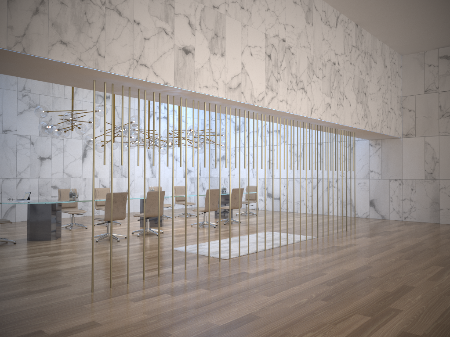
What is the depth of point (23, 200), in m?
7.626
